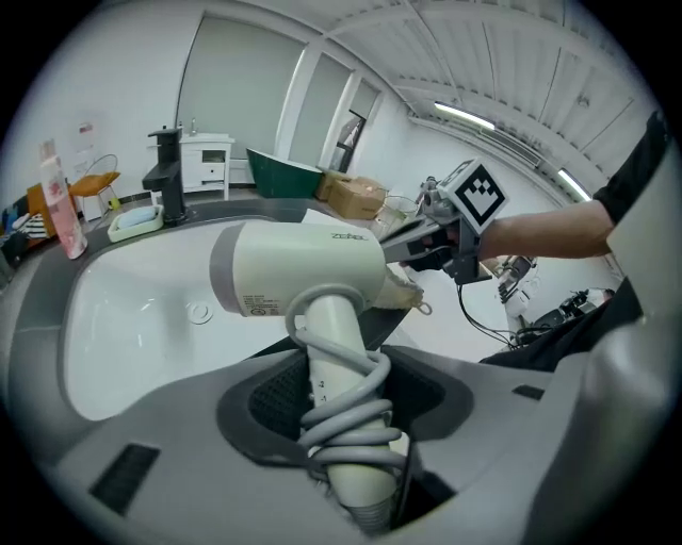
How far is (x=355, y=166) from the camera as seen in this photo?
3.296m

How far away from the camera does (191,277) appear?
10.63 inches

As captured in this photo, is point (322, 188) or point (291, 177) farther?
point (322, 188)

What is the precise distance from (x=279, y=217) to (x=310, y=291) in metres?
0.337

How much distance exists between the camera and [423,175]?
350.1cm

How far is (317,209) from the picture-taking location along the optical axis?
492 mm

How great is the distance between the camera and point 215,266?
0.096m

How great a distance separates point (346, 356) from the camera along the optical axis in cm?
8.0

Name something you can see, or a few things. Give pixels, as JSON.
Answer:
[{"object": "string", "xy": [424, 309]}]

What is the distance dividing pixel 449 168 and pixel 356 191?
272.0 centimetres

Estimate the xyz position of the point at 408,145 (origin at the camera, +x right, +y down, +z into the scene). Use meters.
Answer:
(1.796, -3.377, 3.444)

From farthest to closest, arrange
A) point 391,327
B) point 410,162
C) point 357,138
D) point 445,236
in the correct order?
point 410,162, point 357,138, point 391,327, point 445,236

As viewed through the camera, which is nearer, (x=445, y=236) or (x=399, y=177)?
(x=445, y=236)

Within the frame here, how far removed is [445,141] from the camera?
282.4 centimetres

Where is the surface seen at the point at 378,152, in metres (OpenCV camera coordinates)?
(0.911, -2.891, 3.323)

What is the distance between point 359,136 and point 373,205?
1923mm

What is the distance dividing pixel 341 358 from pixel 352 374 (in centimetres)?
1.1

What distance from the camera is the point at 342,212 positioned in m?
2.528
